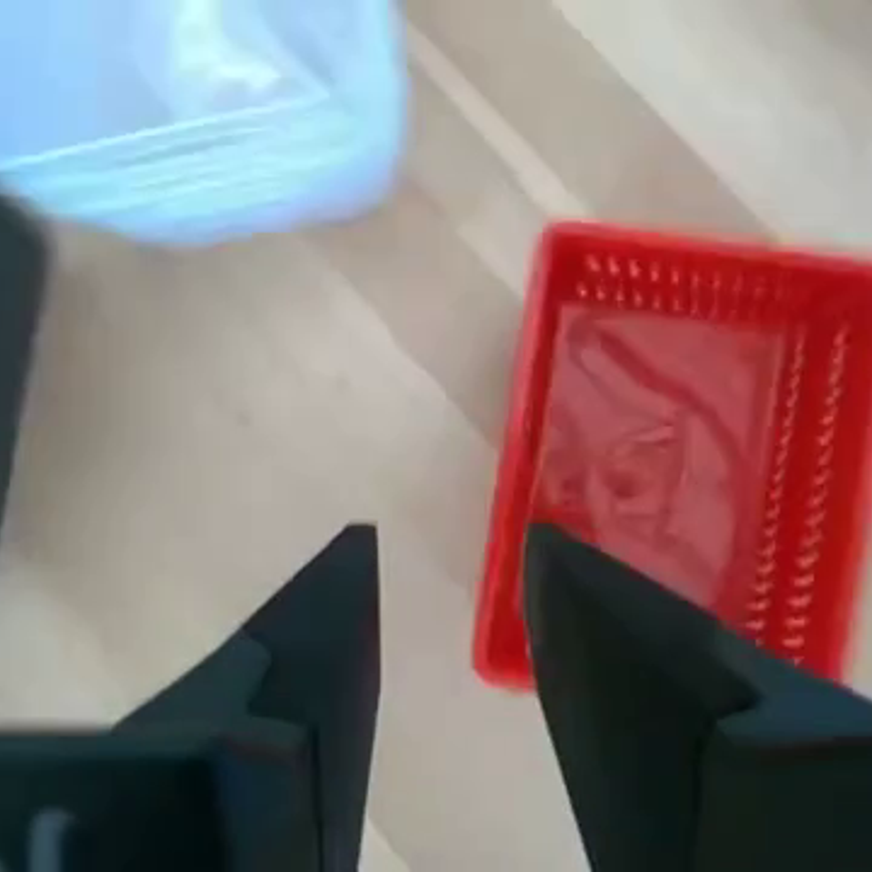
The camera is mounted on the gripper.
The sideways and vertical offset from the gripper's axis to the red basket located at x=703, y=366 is 120 mm right and 28 mm down.
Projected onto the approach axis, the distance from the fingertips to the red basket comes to 202 mm.
